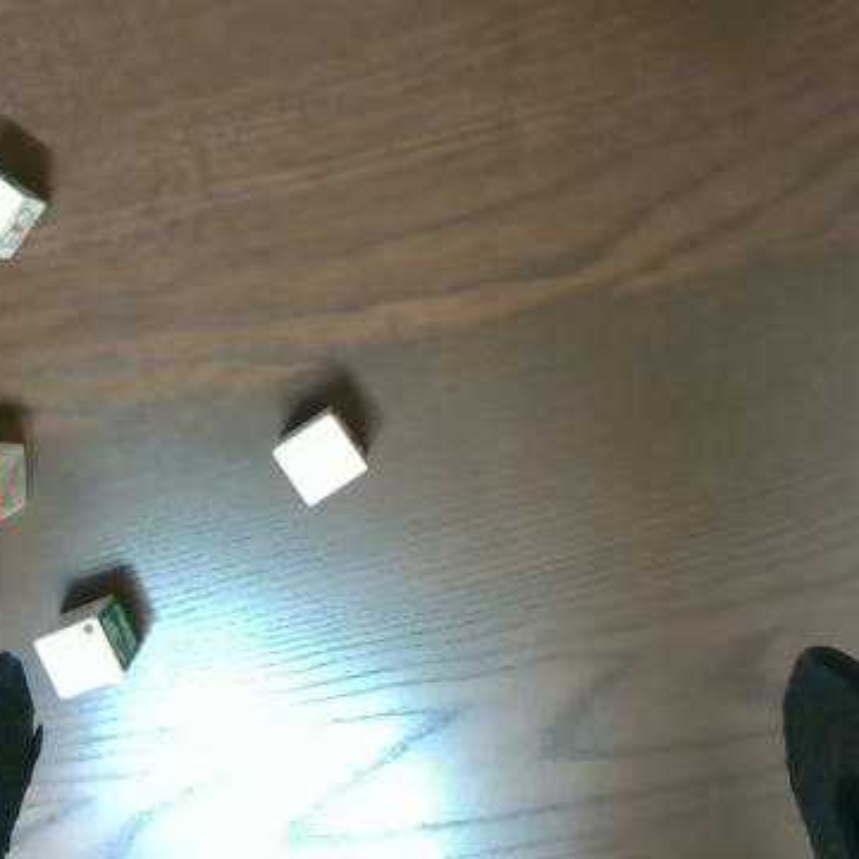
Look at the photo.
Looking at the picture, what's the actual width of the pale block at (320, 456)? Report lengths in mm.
I'd put it at 32 millimeters.
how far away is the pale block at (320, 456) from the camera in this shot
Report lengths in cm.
Maybe 33.3 centimeters.
